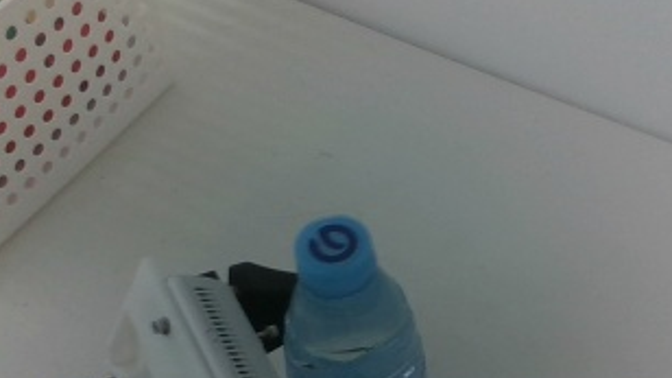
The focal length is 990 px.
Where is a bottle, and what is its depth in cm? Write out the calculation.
Pixel: (348, 333)
Edges: (285, 334), (406, 297)
Size in the image = √((406 - 285)² + (334 - 297)²) = 127 px
Real size ≈ 5.3 cm
Depth = focal length · real size / size in the image = 990 · 5.3 / 127 = 41.3 cm
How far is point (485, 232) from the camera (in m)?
0.604
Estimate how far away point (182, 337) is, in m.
0.369
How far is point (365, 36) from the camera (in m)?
0.712
